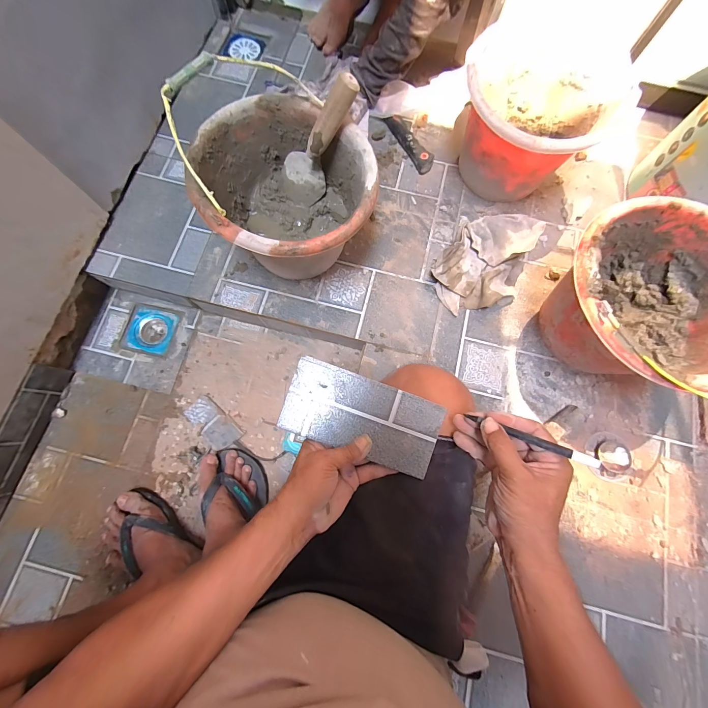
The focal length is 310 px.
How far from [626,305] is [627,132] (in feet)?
1.655

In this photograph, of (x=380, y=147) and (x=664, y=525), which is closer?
(x=664, y=525)

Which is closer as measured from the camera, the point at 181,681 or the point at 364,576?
the point at 181,681

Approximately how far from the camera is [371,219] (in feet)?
2.230

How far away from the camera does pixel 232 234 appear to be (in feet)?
1.457

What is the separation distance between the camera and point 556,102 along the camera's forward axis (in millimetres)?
642

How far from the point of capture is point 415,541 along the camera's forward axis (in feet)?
1.263

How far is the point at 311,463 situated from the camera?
0.355 m

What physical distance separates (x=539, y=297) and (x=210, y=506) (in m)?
0.735

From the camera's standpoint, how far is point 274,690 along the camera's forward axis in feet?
0.779

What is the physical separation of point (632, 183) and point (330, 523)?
91.7 centimetres

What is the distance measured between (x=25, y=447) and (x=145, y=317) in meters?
0.327

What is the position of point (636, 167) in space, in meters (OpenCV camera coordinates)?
(0.631, -0.417, 0.697)

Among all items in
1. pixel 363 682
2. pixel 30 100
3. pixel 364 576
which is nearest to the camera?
pixel 363 682

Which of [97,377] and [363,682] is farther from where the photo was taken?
[97,377]

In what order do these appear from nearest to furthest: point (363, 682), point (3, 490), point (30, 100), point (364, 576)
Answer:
1. point (363, 682)
2. point (364, 576)
3. point (30, 100)
4. point (3, 490)

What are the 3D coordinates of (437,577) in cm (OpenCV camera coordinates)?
(10.1, 27.0, 37.7)

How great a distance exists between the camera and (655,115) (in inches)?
28.92

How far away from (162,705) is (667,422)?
823 millimetres

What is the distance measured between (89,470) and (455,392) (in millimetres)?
716

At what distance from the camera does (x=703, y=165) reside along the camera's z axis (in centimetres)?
54.2

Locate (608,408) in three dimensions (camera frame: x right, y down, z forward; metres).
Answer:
(0.478, 0.103, 0.586)

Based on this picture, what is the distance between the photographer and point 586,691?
257mm
